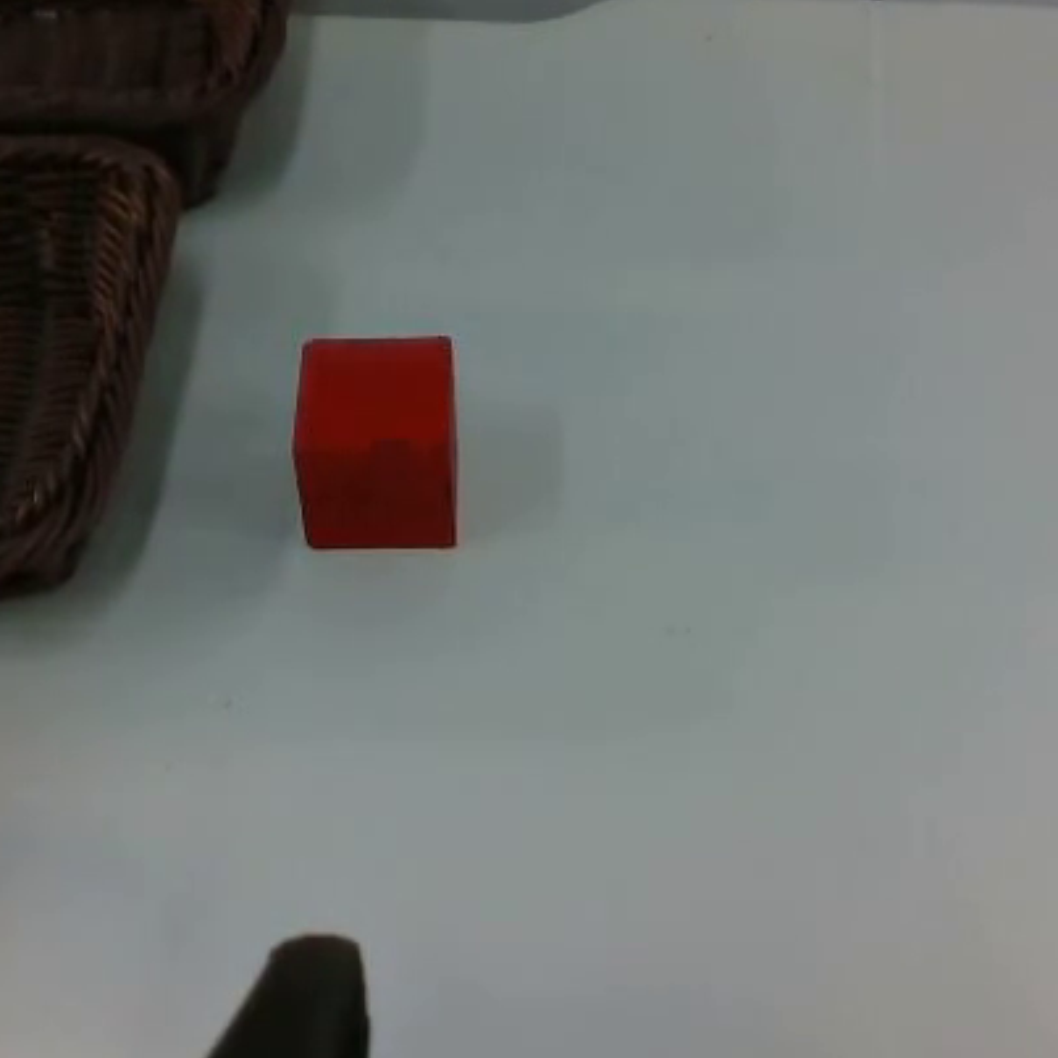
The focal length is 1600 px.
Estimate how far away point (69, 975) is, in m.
0.43
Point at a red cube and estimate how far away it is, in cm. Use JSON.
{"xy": [376, 400], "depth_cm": 49.3}
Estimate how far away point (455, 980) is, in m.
0.42
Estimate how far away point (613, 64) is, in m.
0.69
